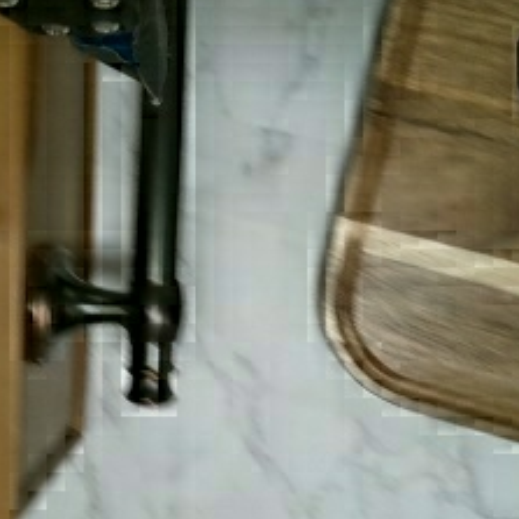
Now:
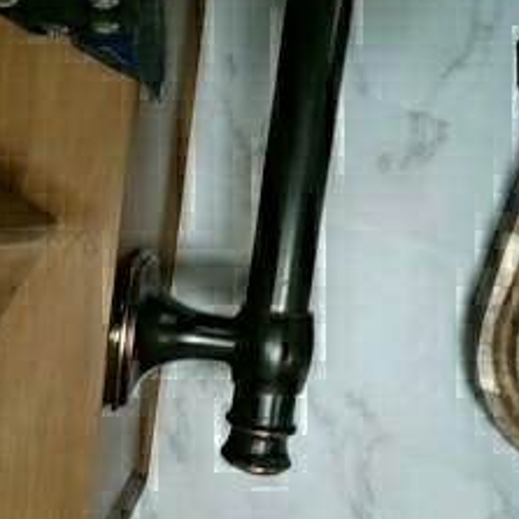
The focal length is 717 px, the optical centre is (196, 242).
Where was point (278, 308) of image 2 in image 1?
[152, 279]
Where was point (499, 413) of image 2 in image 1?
[346, 358]
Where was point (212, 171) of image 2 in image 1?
[116, 187]
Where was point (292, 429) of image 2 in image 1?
[170, 367]
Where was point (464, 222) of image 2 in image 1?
[310, 212]
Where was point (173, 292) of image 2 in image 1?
[92, 285]
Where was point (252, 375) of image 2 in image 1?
[139, 331]
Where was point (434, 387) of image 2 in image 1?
[300, 342]
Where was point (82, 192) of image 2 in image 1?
out of view
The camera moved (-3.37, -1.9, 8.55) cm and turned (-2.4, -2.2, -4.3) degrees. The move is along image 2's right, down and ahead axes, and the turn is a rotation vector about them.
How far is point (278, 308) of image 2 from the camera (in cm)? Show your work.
Same point in image 1: (152, 279)
Lens distortion: small
With the camera's turn undone = (152, 279) rotated by (2.4, 2.2, 4.3) degrees = (178, 247)
Parallax in x = 178 - 278 = -100 px
Pixels from centre = 178 - 196 = -18 px
Depth = (focal length · move right - pixels from centre · move ahead) / parallax = (717 · (-3.37) - (-18) · 8.55) / (-100) = (-2416.29 - (-153.9)) / (-100) = -2262.39 / (-100) = 22.6 cm
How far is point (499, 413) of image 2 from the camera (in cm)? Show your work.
Same point in image 1: (346, 358)
Lens distortion: small
With the camera's turn undone = (346, 358) rotated by (2.4, 2.2, 4.3) degrees = (366, 340)
Parallax in x = 366 - 499 = -133 px
Pixels from centre = 366 - 196 = 170 px
Depth = (focal length · move right - pixels from centre · move ahead) / parallax = (717 · (-3.37) - 170 · 8.55) / (-133) = (-2416.29 - 1453.5) / (-133) = -3869.79 / (-133) = 29.1 cm
